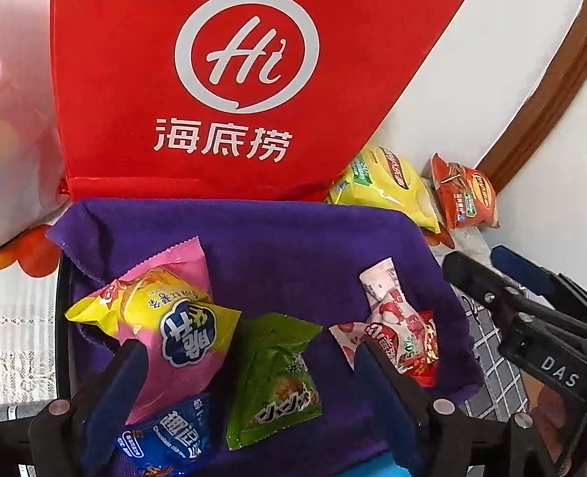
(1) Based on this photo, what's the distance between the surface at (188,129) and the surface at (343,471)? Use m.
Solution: 0.231
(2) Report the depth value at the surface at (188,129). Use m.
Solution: 0.184
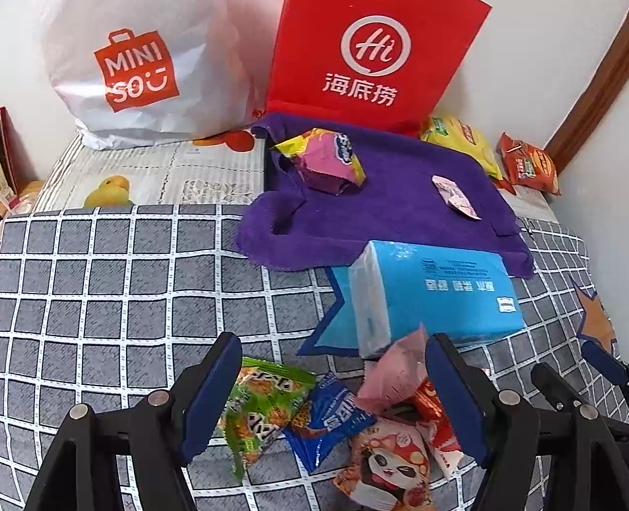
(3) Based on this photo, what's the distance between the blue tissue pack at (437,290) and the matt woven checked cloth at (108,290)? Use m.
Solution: 0.275
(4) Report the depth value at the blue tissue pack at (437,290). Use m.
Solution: 0.223
